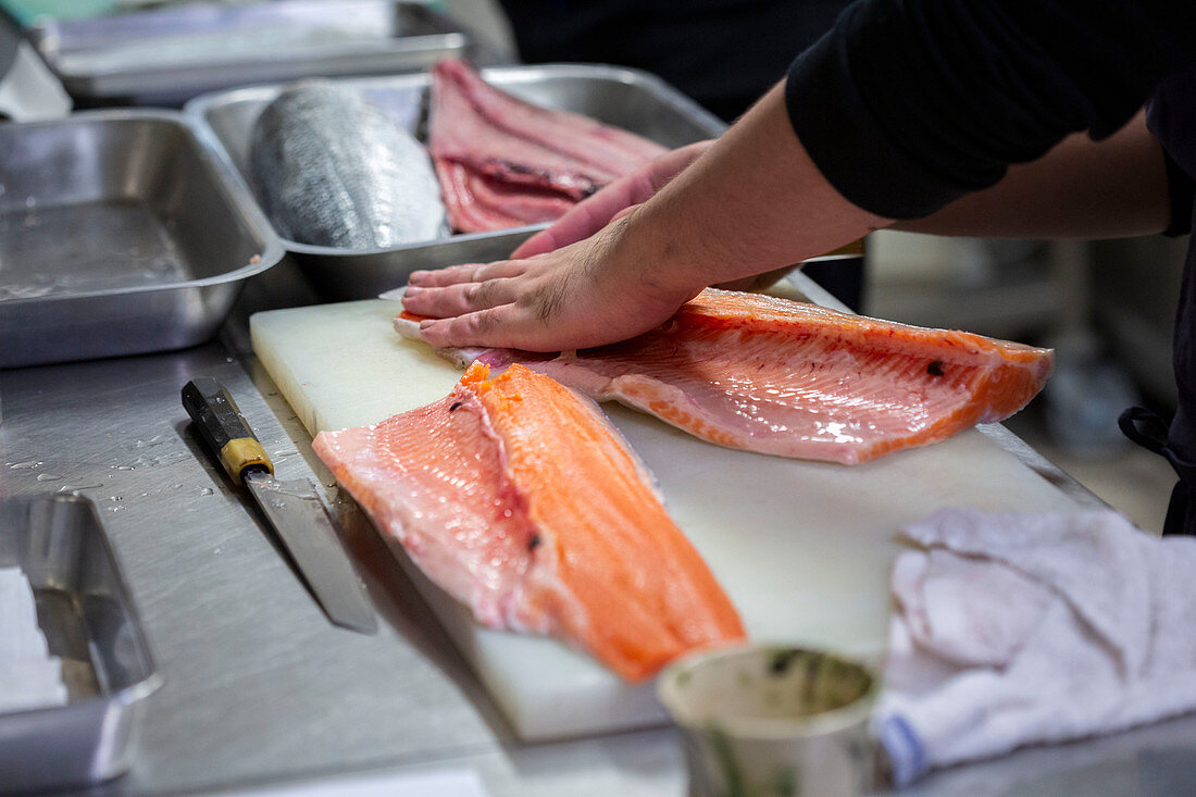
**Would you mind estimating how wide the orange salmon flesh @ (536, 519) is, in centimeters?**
About 12.5 cm

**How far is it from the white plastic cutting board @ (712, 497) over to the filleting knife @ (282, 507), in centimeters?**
About 24.1 cm

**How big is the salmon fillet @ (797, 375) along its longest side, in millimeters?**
About 388 mm

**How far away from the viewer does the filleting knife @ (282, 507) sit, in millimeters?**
About 1027 mm

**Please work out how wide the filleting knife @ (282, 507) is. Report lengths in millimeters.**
About 31 mm

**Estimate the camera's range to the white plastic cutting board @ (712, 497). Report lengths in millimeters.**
About 1013 mm

